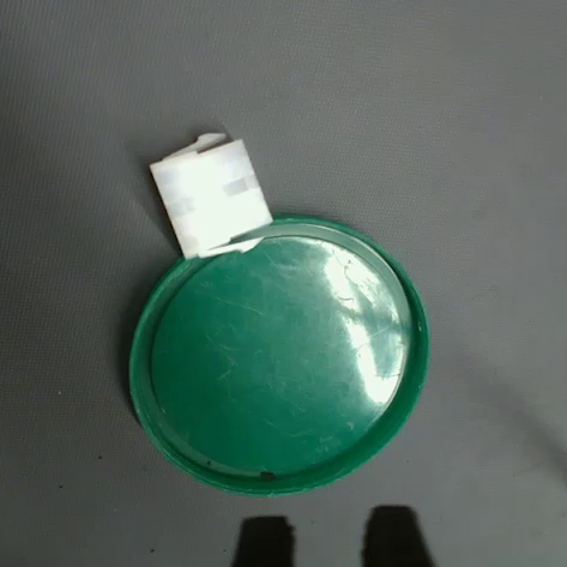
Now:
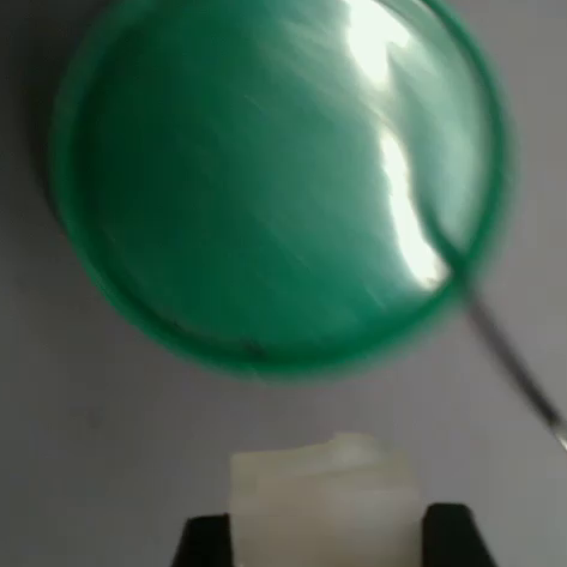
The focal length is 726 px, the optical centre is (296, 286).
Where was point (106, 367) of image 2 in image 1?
[166, 506]
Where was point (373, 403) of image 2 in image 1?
[370, 504]
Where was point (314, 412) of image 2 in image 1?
[327, 519]
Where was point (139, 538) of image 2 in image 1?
out of view
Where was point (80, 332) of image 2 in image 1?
[146, 481]
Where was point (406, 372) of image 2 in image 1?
[391, 475]
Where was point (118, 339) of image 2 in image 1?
[174, 482]
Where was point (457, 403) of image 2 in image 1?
[433, 494]
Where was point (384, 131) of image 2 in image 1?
[350, 305]
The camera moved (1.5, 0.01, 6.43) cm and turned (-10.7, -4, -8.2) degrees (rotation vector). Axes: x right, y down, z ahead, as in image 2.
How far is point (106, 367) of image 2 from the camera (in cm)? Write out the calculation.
Match in image 1: (166, 506)
Lens distortion: small
Without the rotation = (166, 506) rotated by (10.7, 4, 8.2) degrees = (202, 347)
Parallax in x = 202 - 106 = 96 px
Pixels from centre = 202 - 296 = -94 px
Depth = (focal length * move right - pixels from centre * move ahead) / parallax = (726 * 1.5 - (-94) * 6.43) / 96 = (1089 - (-604.42)) / 96 = 1693.42 / 96 = 17.6 cm
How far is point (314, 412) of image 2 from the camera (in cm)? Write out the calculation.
Match in image 1: (327, 519)
Lens distortion: small
Without the rotation = (327, 519) rotated by (10.7, 4, 8.2) degrees = (353, 383)
Parallax in x = 353 - 314 = 39 px
Pixels from centre = 353 - 296 = 57 px
Depth = (focal length * move right - pixels from centre * move ahead) / parallax = (726 * 1.5 - 57 * 6.43) / 39 = (1089 - 366.51) / 39 = 722.49 / 39 = 18.5 cm
